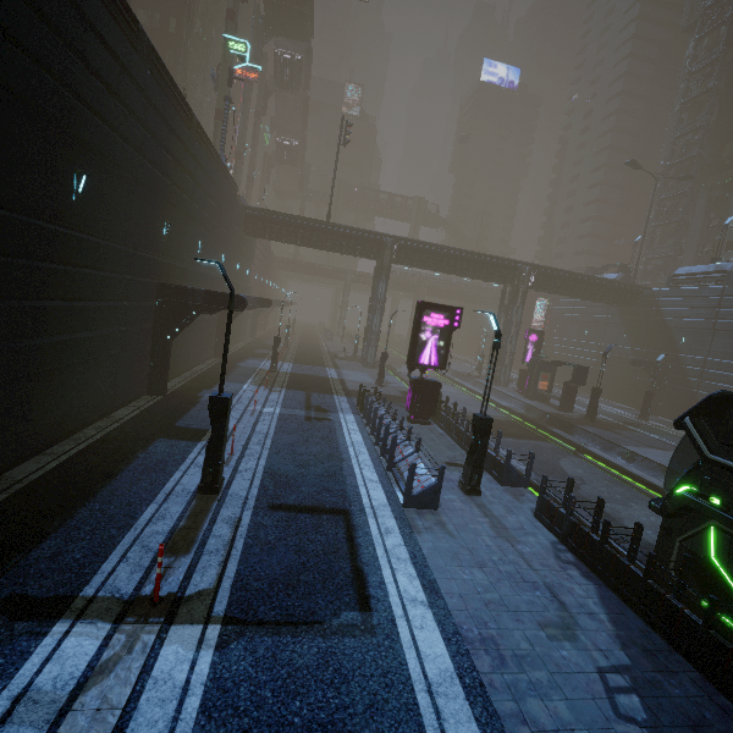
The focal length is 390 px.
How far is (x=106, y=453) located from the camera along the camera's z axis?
11179mm

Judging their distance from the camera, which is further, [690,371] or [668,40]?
[668,40]

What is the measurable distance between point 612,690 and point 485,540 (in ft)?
12.6

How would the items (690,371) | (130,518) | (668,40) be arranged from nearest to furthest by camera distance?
(130,518), (690,371), (668,40)

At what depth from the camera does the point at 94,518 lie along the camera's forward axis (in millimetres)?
8223

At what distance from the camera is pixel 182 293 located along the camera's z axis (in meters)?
16.7

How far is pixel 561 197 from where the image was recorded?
78.2 m

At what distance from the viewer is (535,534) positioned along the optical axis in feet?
34.1

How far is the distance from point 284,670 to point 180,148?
18972 millimetres

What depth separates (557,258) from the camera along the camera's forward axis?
77.0m

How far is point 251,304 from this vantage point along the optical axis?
2874cm

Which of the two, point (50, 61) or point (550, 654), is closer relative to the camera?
point (550, 654)

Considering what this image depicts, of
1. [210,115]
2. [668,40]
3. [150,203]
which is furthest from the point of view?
[668,40]

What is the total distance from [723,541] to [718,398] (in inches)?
116

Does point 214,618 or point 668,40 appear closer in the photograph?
point 214,618

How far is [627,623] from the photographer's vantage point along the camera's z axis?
7511 millimetres

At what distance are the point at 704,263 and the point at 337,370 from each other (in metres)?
48.7

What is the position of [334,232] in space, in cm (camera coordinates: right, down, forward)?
(-279, -1165, 3374)

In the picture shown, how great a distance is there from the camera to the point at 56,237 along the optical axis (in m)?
9.80

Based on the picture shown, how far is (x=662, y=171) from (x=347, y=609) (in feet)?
238

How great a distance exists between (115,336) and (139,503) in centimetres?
714

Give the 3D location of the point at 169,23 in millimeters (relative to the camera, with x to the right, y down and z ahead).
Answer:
(-19313, -33622, 37932)

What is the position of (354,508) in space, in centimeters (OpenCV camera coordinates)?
(-29, 369, 1026)
